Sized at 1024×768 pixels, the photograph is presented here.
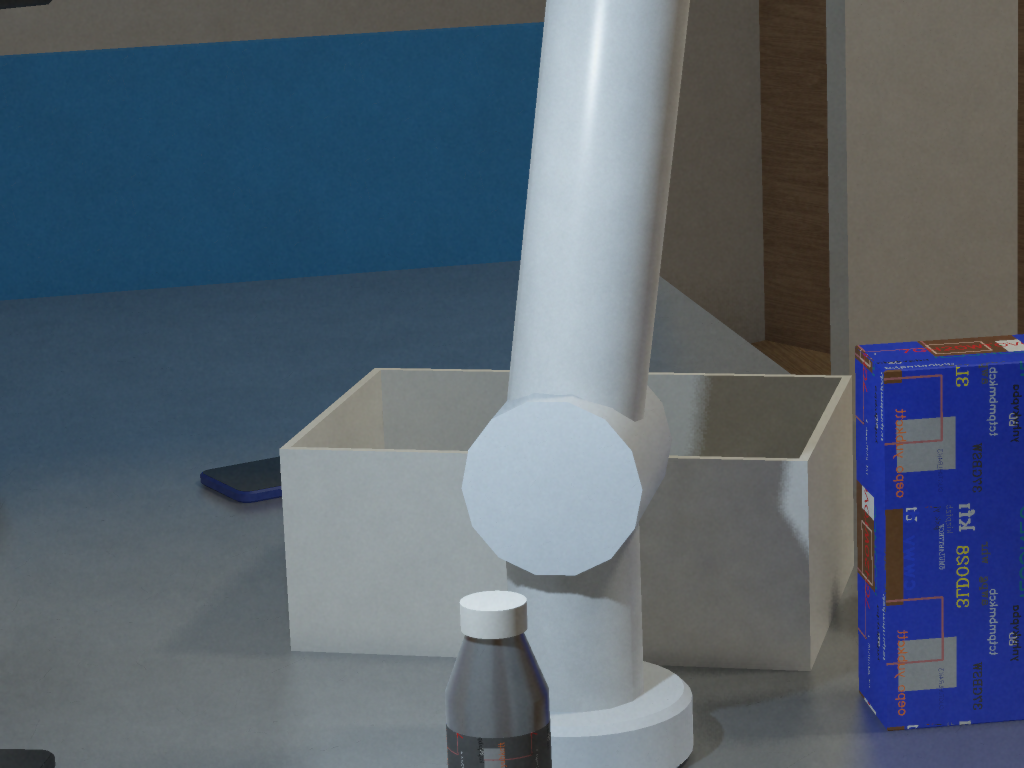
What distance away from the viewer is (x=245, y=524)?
6.518ft

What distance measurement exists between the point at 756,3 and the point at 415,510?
450.7 centimetres

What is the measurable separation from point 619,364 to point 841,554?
36.6cm

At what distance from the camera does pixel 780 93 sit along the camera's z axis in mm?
6083

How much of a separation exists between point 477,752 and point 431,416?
564 millimetres

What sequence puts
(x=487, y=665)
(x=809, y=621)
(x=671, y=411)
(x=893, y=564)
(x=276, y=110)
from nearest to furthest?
(x=487, y=665)
(x=893, y=564)
(x=809, y=621)
(x=671, y=411)
(x=276, y=110)

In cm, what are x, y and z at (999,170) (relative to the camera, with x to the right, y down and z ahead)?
(67.6, -29.6, 416.5)

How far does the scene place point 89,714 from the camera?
1632 mm

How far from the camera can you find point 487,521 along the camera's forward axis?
1.47 meters

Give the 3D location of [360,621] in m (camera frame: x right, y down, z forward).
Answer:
(-0.086, 0.135, 1.712)

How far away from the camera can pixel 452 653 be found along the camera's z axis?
170.3 centimetres

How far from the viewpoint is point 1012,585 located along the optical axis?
155.0 centimetres

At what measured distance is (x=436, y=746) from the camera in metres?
1.56

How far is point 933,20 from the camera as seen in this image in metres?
4.10

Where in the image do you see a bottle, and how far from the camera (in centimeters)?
(497, 689), 133.1 centimeters

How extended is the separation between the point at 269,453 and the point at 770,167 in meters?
4.07

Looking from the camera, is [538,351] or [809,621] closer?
[538,351]

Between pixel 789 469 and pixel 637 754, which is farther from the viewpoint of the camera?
pixel 789 469
